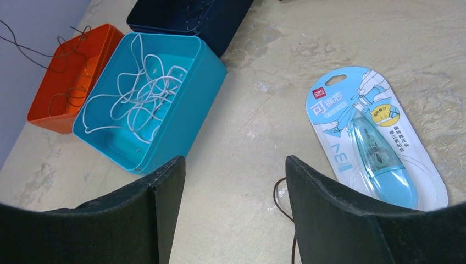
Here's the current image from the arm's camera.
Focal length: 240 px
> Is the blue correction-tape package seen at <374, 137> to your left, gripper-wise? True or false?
False
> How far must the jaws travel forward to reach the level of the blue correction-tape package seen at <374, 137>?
0.043 metres more.
